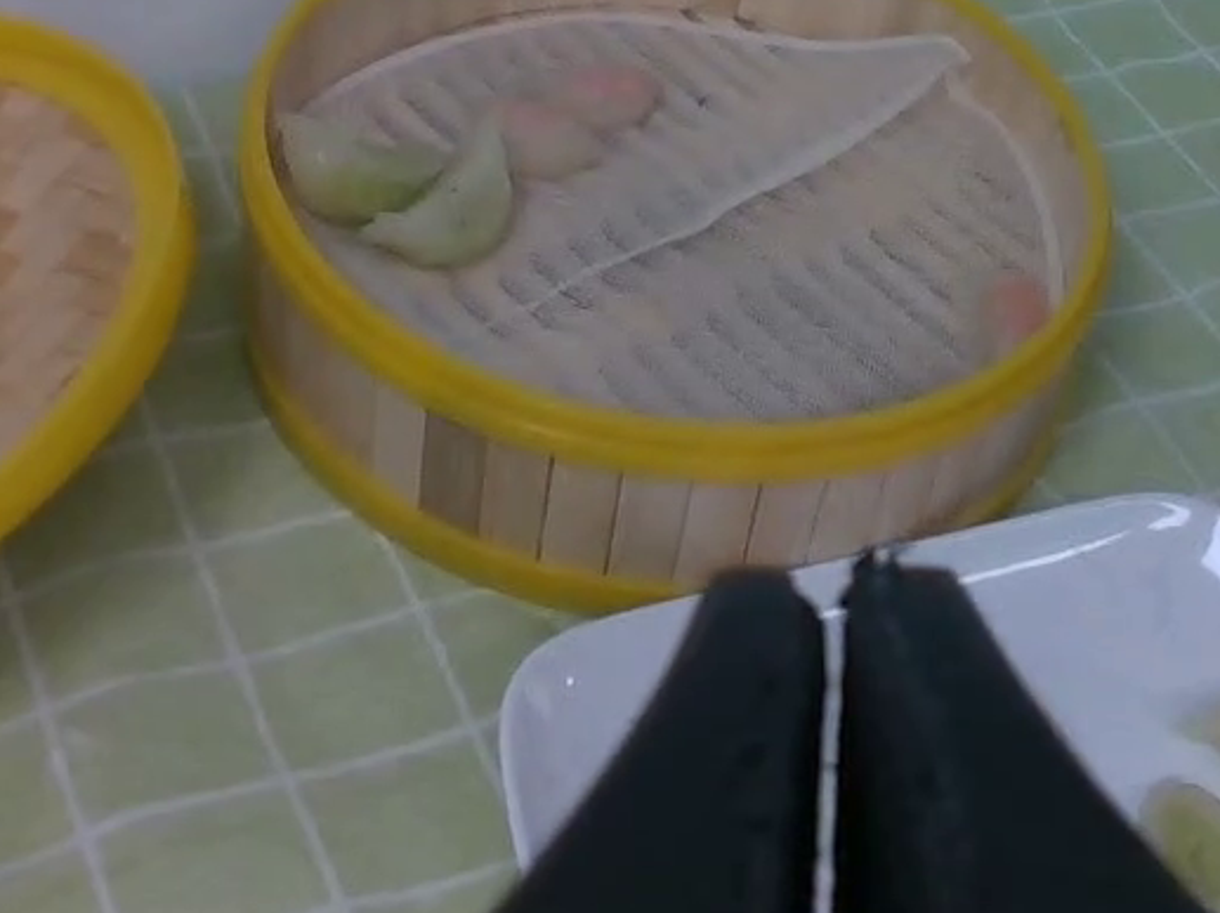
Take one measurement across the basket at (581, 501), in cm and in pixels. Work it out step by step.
Real size ≈ 24.7 cm
Opposite edges: (252, 274), (1110, 219)
Apparent size = √((1110 - 252)² + (274 - 219)²) = 860 px
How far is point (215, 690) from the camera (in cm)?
53.6
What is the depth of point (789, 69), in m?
0.730
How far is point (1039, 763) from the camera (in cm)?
9.2
